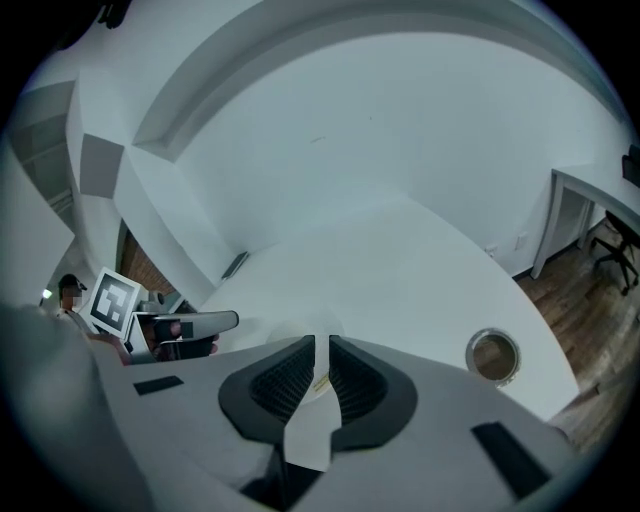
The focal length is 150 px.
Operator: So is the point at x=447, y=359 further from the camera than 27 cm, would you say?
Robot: nope
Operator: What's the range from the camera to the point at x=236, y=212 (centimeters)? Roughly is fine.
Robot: The camera is 57 cm from the point at x=236, y=212.
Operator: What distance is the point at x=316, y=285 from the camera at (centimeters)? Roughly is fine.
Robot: That's 30 cm.
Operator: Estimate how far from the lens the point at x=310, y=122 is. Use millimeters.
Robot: Roughly 369 mm from the viewpoint.
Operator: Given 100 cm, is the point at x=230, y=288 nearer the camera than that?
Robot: yep
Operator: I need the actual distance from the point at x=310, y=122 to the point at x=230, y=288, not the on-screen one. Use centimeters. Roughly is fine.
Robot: About 60 cm, straight-line.
